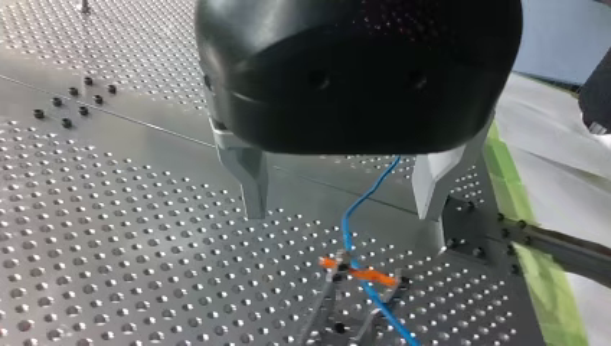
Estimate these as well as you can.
How far is the spot at pixel x=294, y=231 from where the picture was taken? Measure in inches. A rough figure will do. Spell it out. -> Seventeen inches.
how far away is the spot at pixel x=144, y=310 from the camera in this shot
Measure in inches. A rough figure will do. Spell it out. -> Thirteen inches.
Q: distance between the spot at pixel x=144, y=310 and the spot at pixel x=294, y=231? Measure in inches. A rough figure will do. Spell it out. -> Six inches.
Could you tell me how far apart the spot at pixel x=2, y=185 and the spot at pixel x=176, y=116 really are? Measure in inches. A rough figure will do. Spell it out. -> Eight inches.
Please identify which of the spot at pixel x=574, y=72 and the spot at pixel x=2, y=185 is nearest the camera. -> The spot at pixel x=2, y=185.
distance from camera to the spot at pixel x=335, y=284? Measure in inches. A rough figure will do. Spell it out. -> Seven inches.
The spot at pixel x=176, y=116 is how far from the camera? Measure in inches. A rough figure will do. Spell it out. -> Twenty-one inches.
Camera distance of the spot at pixel x=529, y=248? Measure in inches. A rough figure will do. Spell it out. -> Twenty inches.
